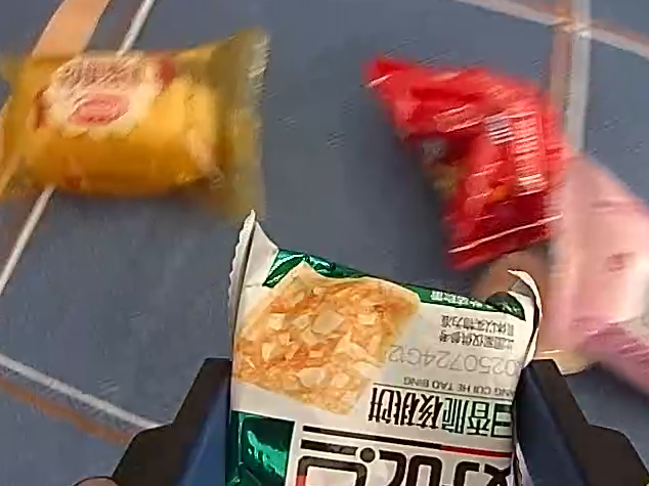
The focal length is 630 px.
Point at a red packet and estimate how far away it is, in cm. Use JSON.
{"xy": [480, 150], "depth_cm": 20.3}
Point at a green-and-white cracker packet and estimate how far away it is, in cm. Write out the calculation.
Location: (378, 401)
Edge pixels: (229, 384), (514, 401)
Apparent size = √((514 - 229)² + (401 - 384)²) = 286 px
Physical size ≈ 5.1 cm
Distance from the camera = focal length × physical size / apparent size = 630 × 5.1 / 286 = 11.2 cm
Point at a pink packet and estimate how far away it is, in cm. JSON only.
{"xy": [644, 309], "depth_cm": 16.3}
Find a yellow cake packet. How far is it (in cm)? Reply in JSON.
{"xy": [127, 125], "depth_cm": 19.5}
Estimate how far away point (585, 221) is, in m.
0.175
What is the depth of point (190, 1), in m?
0.271
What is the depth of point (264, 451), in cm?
10.1
